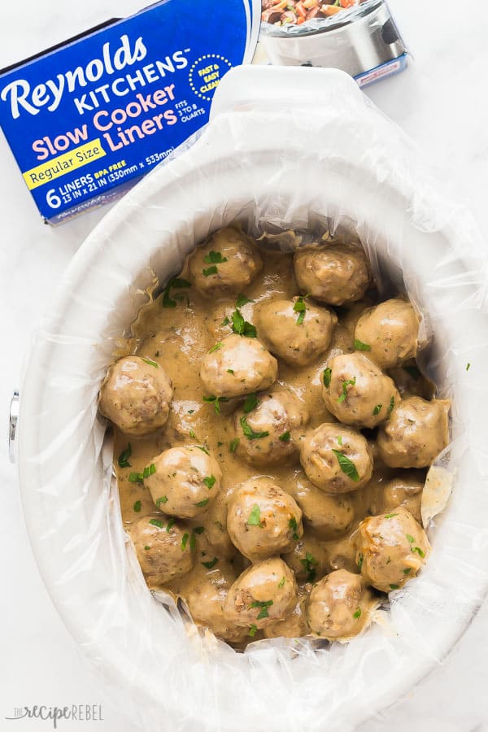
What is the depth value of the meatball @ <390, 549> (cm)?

I'd estimate 55.8 centimeters.

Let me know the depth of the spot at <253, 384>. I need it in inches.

Approximately 22.5 inches.

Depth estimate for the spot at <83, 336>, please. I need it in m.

0.570 meters.

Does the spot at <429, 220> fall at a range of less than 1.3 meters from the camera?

Yep

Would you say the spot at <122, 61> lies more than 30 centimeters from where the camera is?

Yep

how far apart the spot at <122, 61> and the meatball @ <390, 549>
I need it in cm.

Straight line: 32.9 centimeters.

